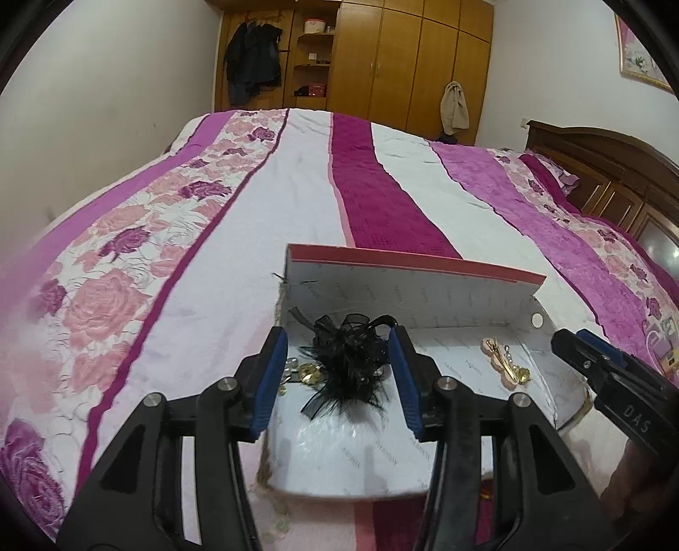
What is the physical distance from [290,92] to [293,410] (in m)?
3.002

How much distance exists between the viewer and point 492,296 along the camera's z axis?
23.0 cm

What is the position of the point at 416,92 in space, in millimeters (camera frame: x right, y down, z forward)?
(771, -1678, 1954)

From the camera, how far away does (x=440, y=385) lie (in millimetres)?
70

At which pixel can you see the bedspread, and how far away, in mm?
(140,297), 218 mm

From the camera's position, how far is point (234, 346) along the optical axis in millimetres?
200

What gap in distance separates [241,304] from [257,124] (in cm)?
94.8

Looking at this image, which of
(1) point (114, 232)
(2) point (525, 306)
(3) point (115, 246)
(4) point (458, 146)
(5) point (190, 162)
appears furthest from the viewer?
(4) point (458, 146)

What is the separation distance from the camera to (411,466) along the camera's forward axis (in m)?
0.136

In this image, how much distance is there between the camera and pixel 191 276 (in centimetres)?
25.4

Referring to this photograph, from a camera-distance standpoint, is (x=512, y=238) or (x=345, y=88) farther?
(x=345, y=88)

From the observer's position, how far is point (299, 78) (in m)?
2.229

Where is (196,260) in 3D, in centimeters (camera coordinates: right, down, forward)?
(-16.4, -1.2, 27.8)

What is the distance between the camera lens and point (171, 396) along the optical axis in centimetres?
15.1

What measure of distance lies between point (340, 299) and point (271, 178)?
1.402 ft

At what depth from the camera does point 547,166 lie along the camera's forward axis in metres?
1.056

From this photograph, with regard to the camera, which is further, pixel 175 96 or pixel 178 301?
pixel 175 96

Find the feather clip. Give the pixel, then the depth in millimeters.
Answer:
(346, 367), 177 millimeters

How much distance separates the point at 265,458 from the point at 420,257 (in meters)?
0.176
